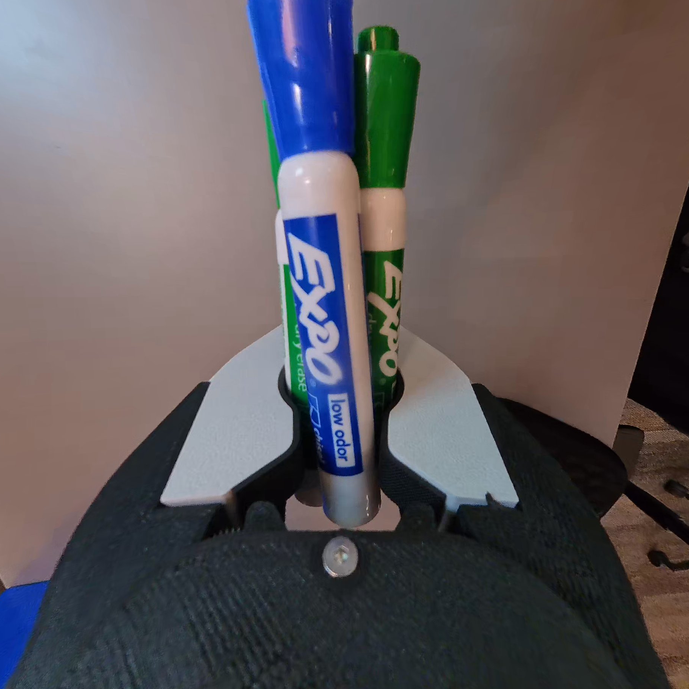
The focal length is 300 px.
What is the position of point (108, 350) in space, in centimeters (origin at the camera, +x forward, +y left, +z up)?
(21.5, 16.8, -0.5)

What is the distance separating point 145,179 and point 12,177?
2.99 inches

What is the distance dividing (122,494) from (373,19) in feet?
0.799

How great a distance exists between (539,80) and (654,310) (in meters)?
0.193

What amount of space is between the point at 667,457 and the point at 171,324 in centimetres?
187.1

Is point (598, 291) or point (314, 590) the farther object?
point (598, 291)

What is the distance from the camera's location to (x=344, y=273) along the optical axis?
0.063 metres

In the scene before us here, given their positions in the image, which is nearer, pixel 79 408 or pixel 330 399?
pixel 330 399

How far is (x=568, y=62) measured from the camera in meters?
0.183

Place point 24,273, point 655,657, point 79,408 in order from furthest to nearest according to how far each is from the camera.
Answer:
point 79,408 → point 24,273 → point 655,657

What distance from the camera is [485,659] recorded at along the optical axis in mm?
39

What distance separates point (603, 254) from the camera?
219 millimetres

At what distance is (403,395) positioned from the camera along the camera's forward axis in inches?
3.49

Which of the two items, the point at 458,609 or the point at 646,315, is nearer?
the point at 458,609

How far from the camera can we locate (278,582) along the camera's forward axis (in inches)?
1.82

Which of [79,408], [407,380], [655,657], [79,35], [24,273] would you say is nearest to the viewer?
[655,657]

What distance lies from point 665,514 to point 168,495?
2.682ft

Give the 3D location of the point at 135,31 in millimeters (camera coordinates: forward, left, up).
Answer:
(164, 112, 167)

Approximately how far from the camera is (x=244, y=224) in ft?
0.648

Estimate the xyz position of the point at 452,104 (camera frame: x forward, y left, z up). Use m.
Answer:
(0.185, -0.064, 0.143)

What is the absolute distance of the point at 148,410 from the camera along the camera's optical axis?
23.2 centimetres

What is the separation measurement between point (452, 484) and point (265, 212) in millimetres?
189

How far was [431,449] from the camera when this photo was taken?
0.073 m
